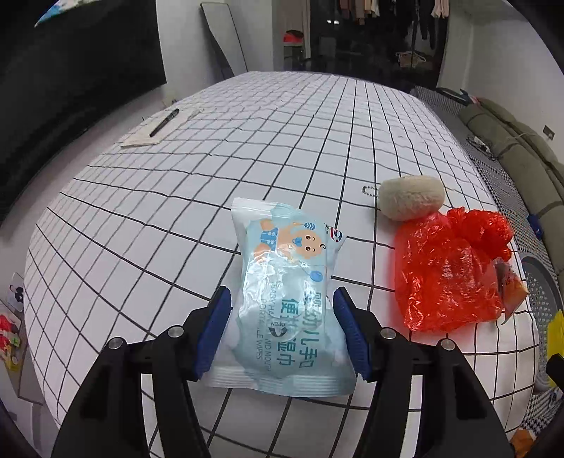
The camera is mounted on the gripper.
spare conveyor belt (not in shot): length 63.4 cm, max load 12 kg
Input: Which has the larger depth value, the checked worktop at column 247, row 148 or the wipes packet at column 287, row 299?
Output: The checked worktop
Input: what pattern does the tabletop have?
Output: dark grid lines on white
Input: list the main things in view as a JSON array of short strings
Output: ["light blue packet with cartoon print", "crumpled red plastic bag", "beige rounded object", "white table with dark grid lines", "black gripper fingers", "dark pen-like object", "hanging clothes", "dark screen or panel"]
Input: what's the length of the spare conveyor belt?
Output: The spare conveyor belt is 63.4 cm long.
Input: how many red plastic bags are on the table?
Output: just one
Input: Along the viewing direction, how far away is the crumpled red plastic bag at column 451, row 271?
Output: Roughly 0.112 meters
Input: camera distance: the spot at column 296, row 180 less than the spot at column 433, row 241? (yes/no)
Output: No
